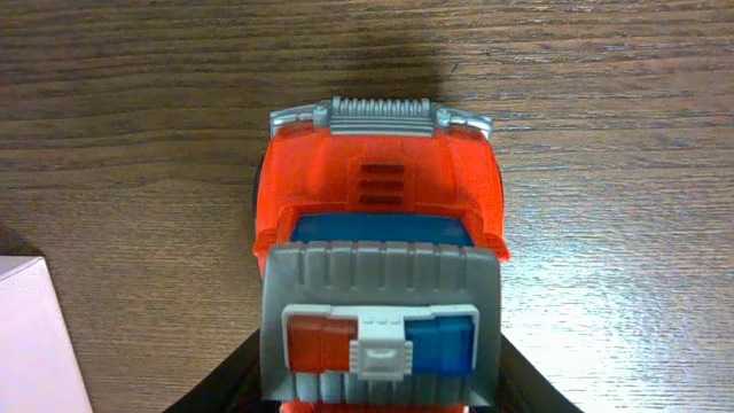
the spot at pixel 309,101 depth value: 115 millimeters
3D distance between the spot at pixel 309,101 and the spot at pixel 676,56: 106 millimeters
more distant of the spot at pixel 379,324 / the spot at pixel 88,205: the spot at pixel 88,205
